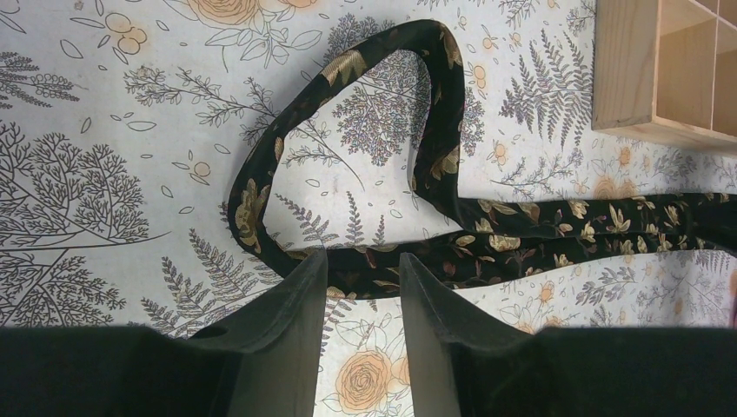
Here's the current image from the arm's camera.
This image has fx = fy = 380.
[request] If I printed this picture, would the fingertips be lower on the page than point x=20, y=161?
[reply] Yes.
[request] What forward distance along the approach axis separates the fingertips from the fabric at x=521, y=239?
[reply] Approximately 8.8 centimeters.
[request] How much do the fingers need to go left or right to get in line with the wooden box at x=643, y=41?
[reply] Roughly 22.9 centimeters right.
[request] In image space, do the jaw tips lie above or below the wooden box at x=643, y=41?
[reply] In the image, the jaw tips are below the wooden box at x=643, y=41.
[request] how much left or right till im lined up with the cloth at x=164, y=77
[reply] 9.5 centimeters left, approximately.
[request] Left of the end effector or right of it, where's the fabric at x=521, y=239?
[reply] Pretty sure it's right.
